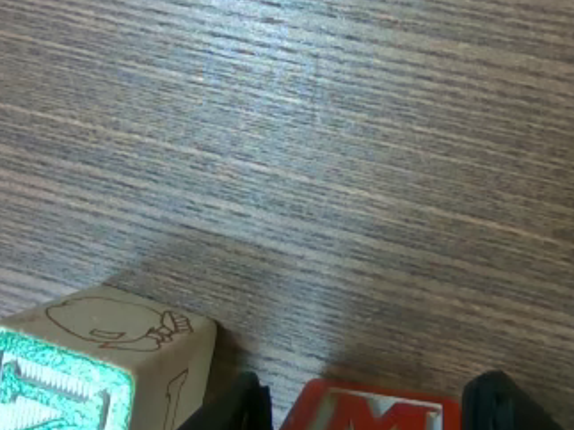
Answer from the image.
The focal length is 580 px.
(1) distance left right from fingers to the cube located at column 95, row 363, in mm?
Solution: left 45 millimeters
